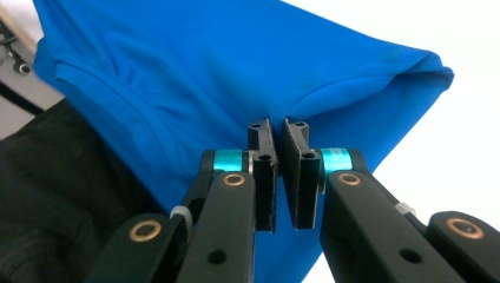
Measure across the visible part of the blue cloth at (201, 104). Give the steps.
Physical size ≈ 25.2 cm
Opposite edges: (72, 104), (431, 104)
Size in the image = 431 − 72 = 359 px
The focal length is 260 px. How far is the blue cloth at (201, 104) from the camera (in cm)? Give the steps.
Depth = focal length × physical size / size in the image = 260 × 25.2 / 359 = 18.3 cm
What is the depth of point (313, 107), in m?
0.140
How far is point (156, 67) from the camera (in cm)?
17.5
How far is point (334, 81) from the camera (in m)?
0.144
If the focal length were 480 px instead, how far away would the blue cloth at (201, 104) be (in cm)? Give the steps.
Depth = focal length × physical size / size in the image = 480 × 25.2 / 359 = 33.7 cm
